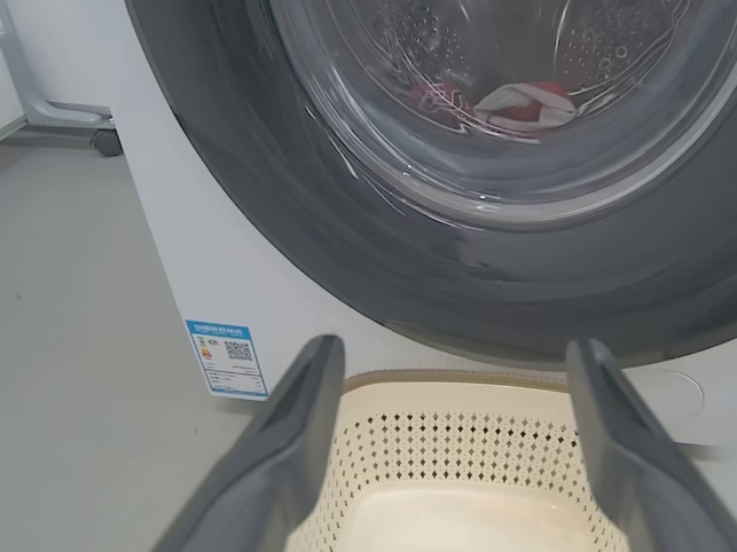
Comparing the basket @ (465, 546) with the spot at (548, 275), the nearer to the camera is the spot at (548, 275).
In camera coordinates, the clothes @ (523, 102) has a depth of forty-seven centimetres.
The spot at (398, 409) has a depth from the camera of fifty-two centimetres.
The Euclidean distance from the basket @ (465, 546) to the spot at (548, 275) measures twenty-eight centimetres.
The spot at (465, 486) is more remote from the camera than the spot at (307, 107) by thirteen centimetres.
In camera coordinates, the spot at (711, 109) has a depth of thirty-five centimetres.
